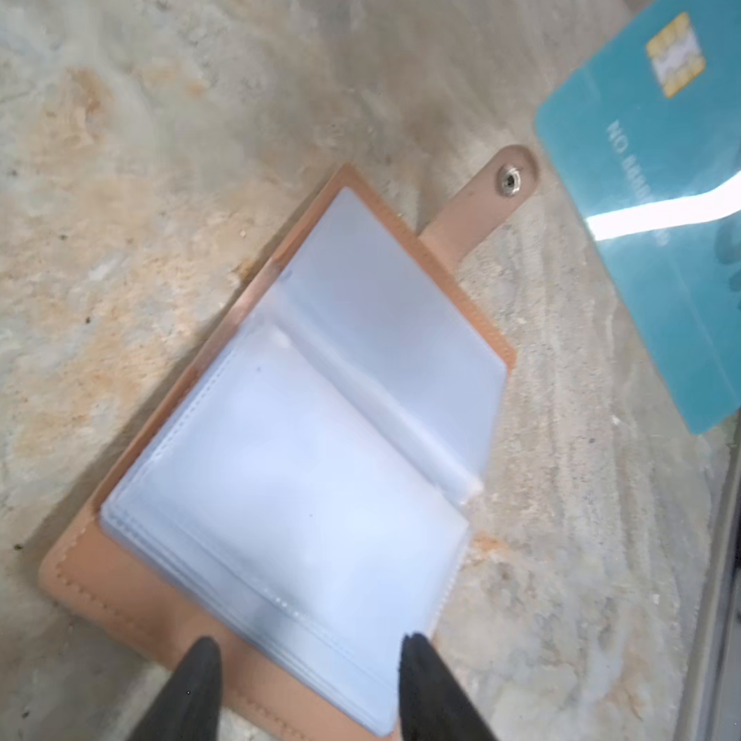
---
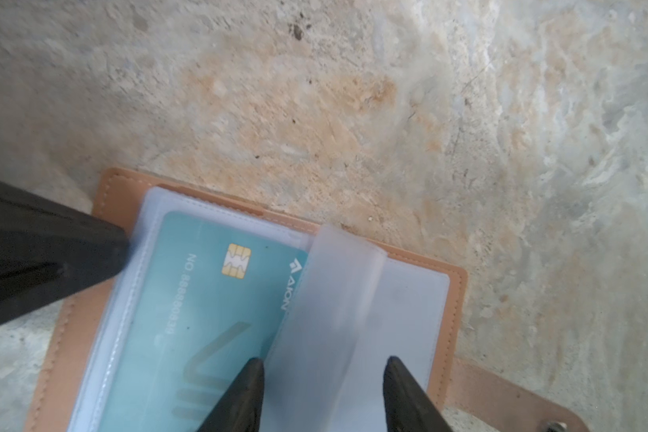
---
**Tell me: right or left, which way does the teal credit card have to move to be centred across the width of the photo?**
right

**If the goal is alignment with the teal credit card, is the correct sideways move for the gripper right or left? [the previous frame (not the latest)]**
right

